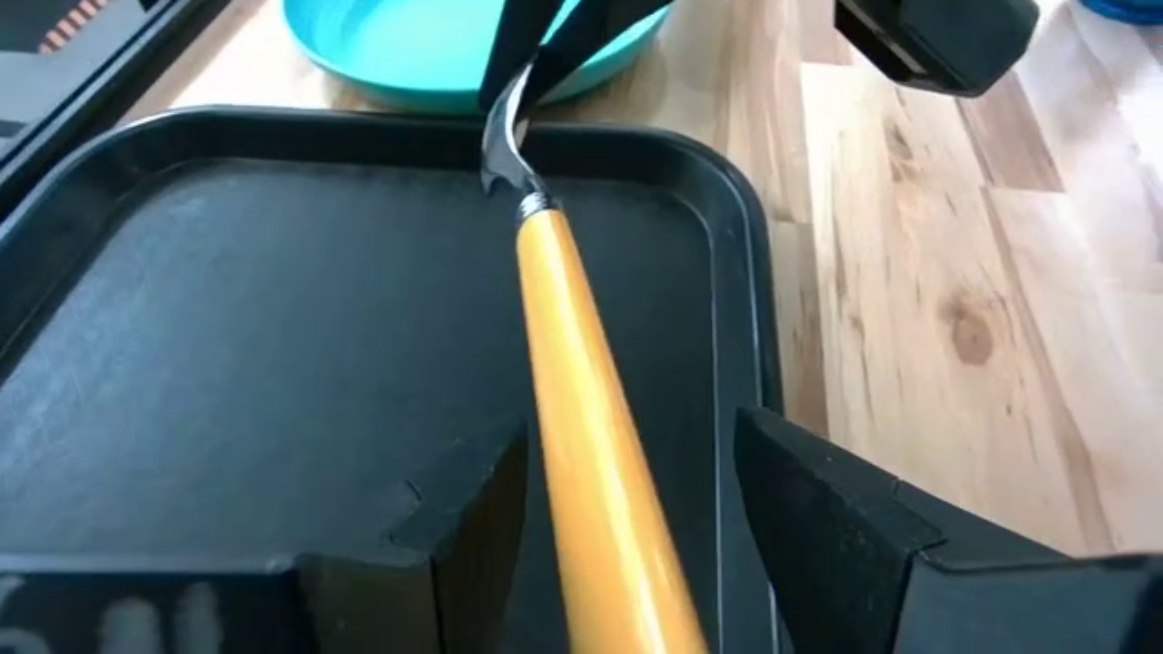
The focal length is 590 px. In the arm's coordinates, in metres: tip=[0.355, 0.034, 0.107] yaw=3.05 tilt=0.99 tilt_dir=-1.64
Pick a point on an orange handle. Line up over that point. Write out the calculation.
Orange handle: at (591, 436)
Spot straight below the gripper: (625, 588)
Gap right in the picture ≈ -0.009 m
Gap up in the picture ≈ -0.014 m, ignoring height (the point only appears above the landing spot because of the viewpoint)
Picture right, in the arm's axes = (cos(yaw), sin(yaw)) = (cos(3.05), sin(3.05)) = (-0.996, 0.091)
Picture up, in the arm's axes = (-sin(yaw), cos(yaw)) = (-0.091, -0.996)
Move = gap right × picture right + gap up × picture up = -0.009 × (-0.996, 0.091) + (-0.014) × (-0.091, -0.996) = (0.010, 0.013) m
Goal = tip + move = (0.355, 0.034) + (0.010, 0.013) = (0.365, 0.047) m
Length of the move = √(0.010² + 0.013²) = 0.016 m
Lined up already (within 0.02 m)? 0.016 < 0.02, so yes
